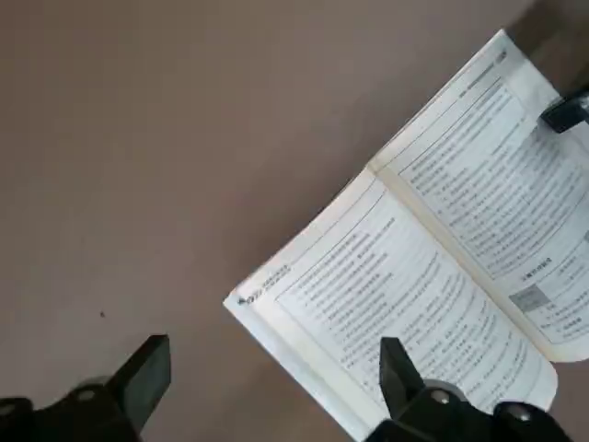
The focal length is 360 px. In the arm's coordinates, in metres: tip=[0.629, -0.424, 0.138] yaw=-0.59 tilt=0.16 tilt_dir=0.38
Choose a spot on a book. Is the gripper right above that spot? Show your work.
Book: pixel (451, 250)
Spot straight below the gripper: (274, 294)
Gap right in the image ≈ 0.147 m
Gap up in the image ≈ 0.031 m
Image right, in the arm's axes = (cos(yaw), sin(yaw)) = (cos(-0.59), sin(-0.59)) = (0.831, -0.556)
Image up, in the arm's axes = (-sin(yaw), cos(yaw)) = (0.556, 0.831)
Move = gap right * image right + gap up * image up = 0.147 * (0.831, -0.556) + 0.031 * (0.556, 0.831) = (0.139, -0.056) m
Goal = tip + move = (0.629, -0.424) + (0.139, -0.056) = (0.768, -0.480) m
Distance to move = sqrt(0.139^2 + (-0.056)^2) = 0.150 m
Lined up (within 0.02 m)? 0.150 >= 0.02, so no
